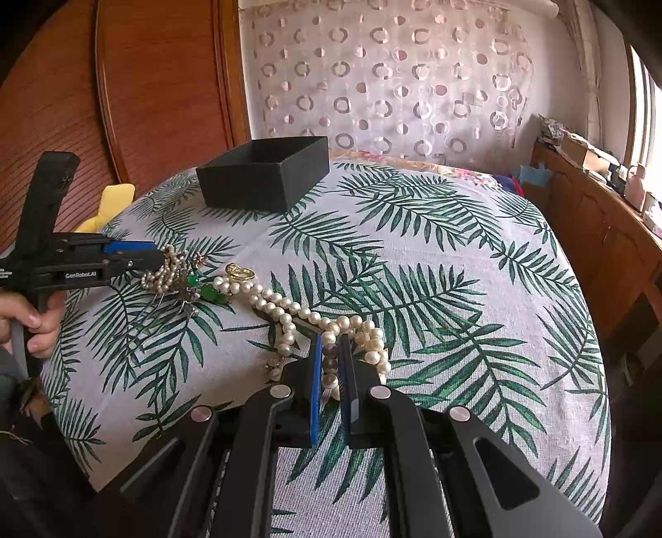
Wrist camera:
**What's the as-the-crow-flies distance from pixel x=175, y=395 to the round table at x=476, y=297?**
roughly 21.2 centimeters

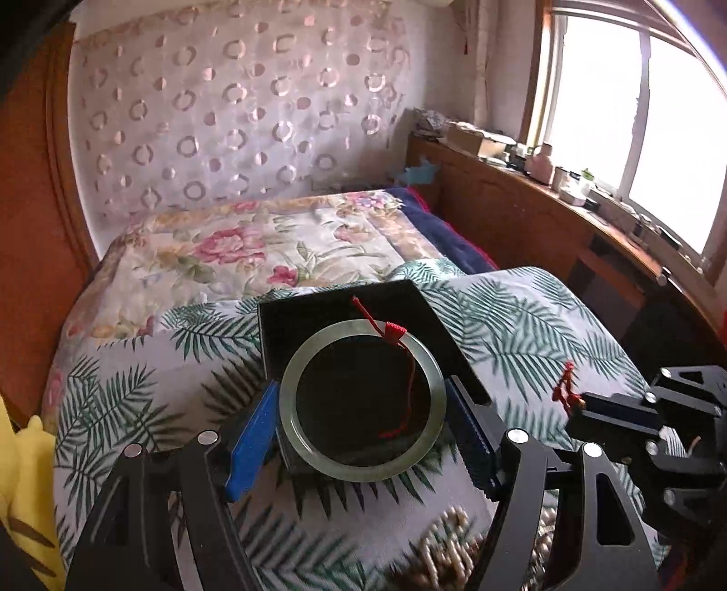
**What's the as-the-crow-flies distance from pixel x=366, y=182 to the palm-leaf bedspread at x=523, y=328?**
roughly 198.5 centimeters

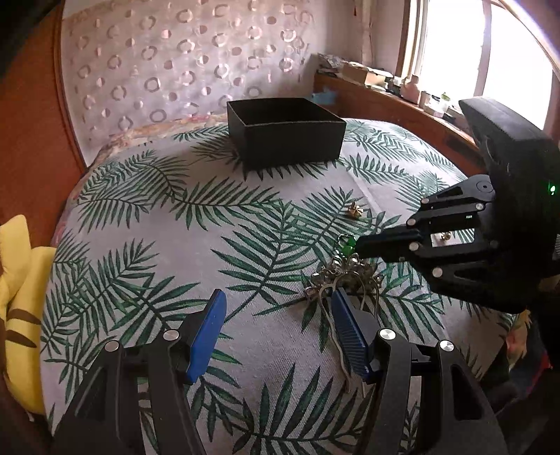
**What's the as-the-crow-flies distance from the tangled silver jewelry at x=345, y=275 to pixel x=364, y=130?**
roughly 35.0 centimeters

